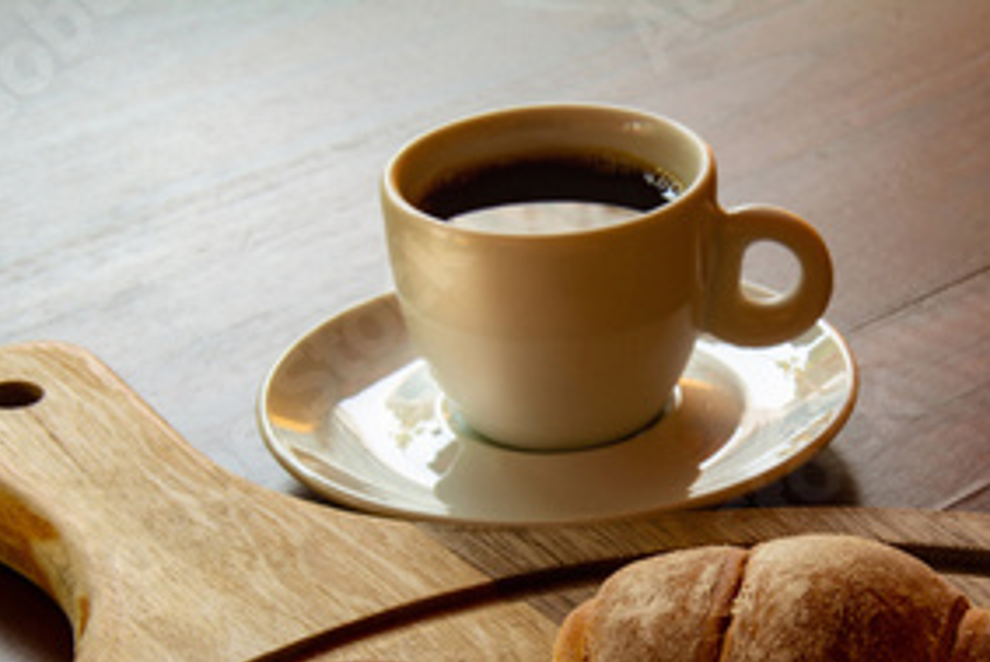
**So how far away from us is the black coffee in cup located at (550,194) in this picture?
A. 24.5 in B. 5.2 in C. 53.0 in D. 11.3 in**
A.

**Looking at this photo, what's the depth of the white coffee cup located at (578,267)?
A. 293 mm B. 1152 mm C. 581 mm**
C.

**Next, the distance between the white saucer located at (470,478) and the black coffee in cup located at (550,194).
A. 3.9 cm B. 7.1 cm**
B.

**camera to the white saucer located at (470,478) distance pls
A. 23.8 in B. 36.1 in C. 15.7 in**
A.

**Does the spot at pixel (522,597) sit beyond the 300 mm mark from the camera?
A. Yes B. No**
A.

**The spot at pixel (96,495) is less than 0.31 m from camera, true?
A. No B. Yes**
A.

